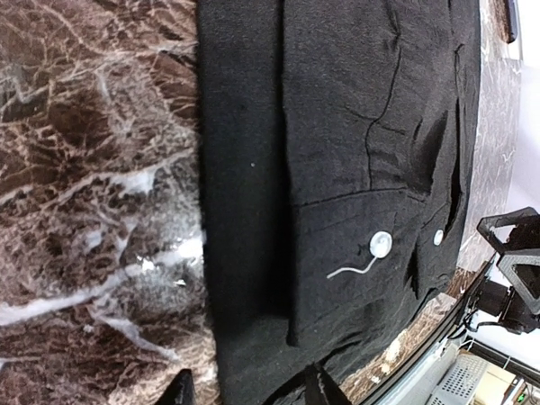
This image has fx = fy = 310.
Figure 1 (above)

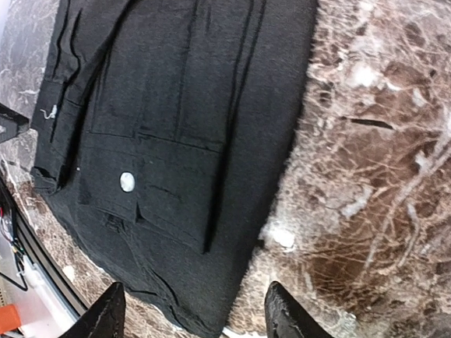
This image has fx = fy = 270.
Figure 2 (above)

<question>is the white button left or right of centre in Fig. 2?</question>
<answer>Left.</answer>
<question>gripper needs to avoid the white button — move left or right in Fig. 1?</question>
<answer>Left.</answer>
